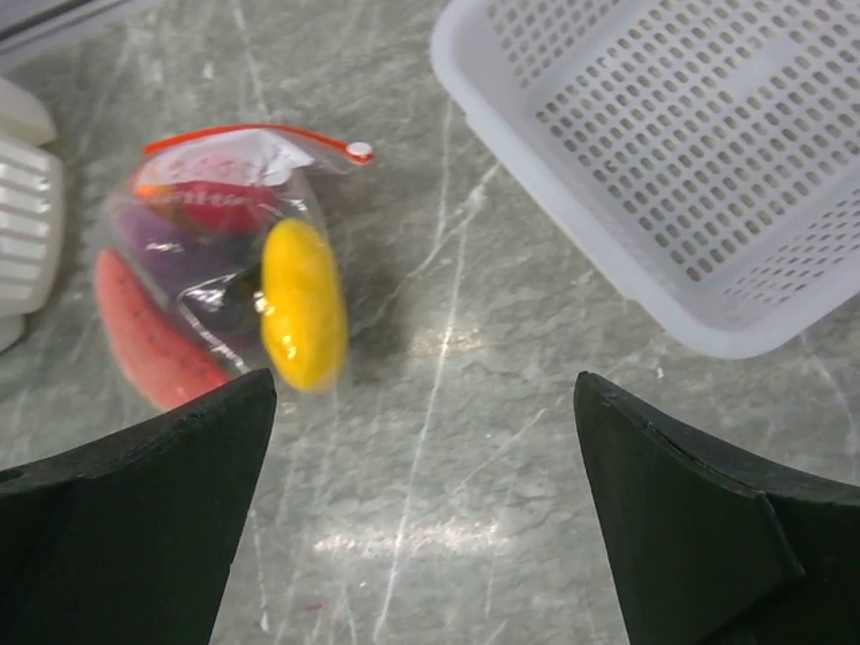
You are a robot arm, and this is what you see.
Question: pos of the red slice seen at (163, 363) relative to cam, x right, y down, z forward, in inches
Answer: (-7.5, 1.2, 14.3)

